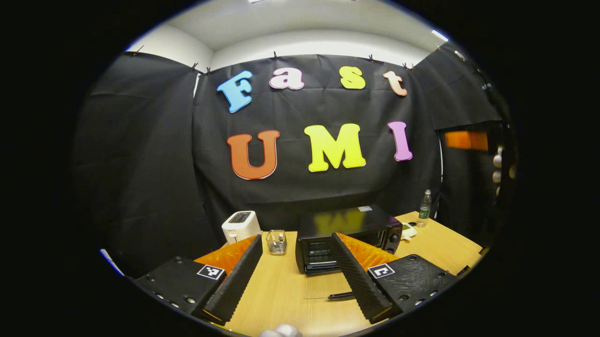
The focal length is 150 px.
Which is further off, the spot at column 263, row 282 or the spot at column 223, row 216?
the spot at column 223, row 216
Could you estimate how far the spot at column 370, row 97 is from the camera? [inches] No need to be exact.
30 inches
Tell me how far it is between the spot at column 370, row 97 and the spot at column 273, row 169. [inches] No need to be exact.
31 inches
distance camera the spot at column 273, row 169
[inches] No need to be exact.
30 inches
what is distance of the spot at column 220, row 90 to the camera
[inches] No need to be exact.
29 inches
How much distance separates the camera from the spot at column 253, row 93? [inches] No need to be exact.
30 inches
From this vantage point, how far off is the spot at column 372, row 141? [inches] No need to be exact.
30 inches
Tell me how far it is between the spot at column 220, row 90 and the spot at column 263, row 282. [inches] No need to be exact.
45 inches
